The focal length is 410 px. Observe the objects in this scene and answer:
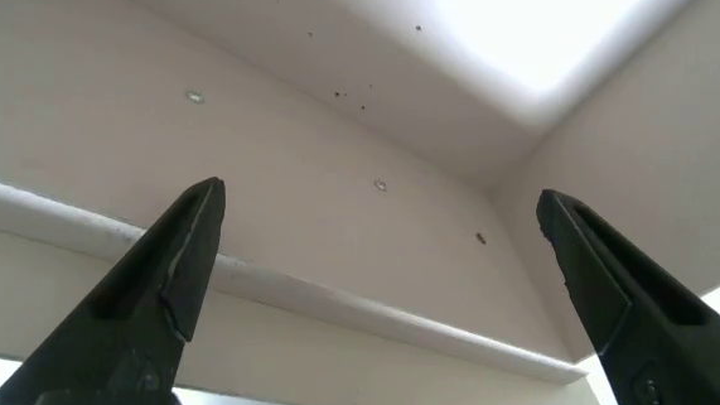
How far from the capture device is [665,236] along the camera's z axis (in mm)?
183

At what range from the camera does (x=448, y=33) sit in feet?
0.730

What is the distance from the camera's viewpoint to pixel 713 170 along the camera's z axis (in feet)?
0.576

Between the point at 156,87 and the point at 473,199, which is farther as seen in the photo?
the point at 473,199

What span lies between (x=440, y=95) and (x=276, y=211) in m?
0.134

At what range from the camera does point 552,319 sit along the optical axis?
0.700 feet

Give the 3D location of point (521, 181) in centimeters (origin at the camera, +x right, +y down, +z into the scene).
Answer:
(10.2, -1.4, 26.3)

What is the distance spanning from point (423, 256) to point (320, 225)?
0.176 feet

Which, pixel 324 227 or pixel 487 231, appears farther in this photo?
pixel 487 231

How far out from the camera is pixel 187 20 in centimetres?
20.2

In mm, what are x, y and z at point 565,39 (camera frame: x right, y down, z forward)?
(114, -90, 231)

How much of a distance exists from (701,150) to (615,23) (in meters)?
0.086

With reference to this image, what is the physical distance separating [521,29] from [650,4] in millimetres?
66

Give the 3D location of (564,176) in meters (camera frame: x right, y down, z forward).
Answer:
(0.117, -0.015, 0.237)

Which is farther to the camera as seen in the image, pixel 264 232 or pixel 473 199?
pixel 473 199

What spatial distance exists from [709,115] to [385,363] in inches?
7.06

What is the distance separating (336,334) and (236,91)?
121 millimetres

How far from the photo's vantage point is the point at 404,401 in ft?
0.479

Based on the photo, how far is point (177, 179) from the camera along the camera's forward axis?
0.139 metres

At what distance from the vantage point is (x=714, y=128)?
7.15 inches

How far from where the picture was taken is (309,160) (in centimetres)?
19.1
